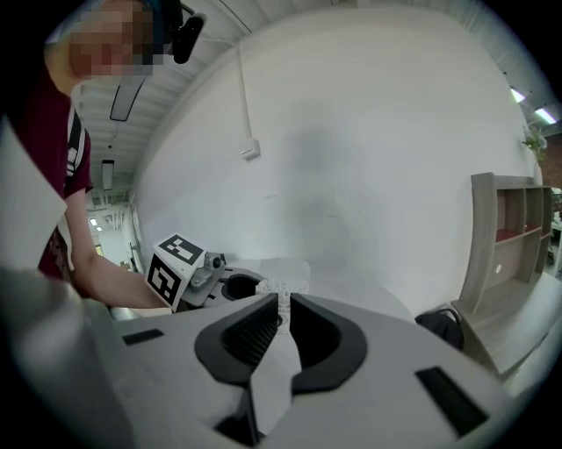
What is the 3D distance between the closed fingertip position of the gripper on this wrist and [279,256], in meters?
0.564

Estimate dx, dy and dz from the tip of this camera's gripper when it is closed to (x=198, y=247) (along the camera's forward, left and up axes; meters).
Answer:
(0.078, 0.123, 0.018)

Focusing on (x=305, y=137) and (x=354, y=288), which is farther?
(x=305, y=137)

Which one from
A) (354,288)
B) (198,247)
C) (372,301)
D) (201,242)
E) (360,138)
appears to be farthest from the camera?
(201,242)

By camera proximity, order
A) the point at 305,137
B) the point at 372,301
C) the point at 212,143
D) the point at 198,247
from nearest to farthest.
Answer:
the point at 198,247, the point at 372,301, the point at 305,137, the point at 212,143

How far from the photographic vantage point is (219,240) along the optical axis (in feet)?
2.728

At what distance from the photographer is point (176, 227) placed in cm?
107.3

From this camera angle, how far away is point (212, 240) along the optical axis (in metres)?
0.859

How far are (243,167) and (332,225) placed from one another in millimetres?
535

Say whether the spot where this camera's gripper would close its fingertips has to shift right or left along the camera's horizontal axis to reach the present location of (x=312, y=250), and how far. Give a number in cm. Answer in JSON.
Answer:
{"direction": "right", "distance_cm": 14.1}

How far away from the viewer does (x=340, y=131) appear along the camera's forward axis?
452 mm

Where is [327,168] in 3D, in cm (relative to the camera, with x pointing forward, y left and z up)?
(50.4, -18.3, 23.2)

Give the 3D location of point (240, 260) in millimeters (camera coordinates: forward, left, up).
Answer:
(742, 248, -210)

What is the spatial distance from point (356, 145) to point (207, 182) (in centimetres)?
87.0

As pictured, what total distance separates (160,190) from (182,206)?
58.3 centimetres

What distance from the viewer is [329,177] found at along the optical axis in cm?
50.6

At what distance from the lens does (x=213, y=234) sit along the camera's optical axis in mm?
845

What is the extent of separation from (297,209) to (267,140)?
14.63 inches

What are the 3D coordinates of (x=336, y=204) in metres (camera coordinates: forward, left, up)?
(0.513, -0.221, 0.083)

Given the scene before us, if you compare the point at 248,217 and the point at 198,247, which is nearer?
the point at 198,247

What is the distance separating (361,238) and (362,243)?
0.90 inches

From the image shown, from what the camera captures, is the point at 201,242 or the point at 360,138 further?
the point at 201,242

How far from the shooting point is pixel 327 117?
0.458m

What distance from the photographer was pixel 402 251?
1.405 ft

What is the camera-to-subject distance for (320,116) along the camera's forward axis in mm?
469

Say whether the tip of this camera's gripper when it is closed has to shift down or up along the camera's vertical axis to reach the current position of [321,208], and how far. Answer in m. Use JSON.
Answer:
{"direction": "up", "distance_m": 0.124}

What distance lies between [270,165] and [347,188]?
0.367 metres
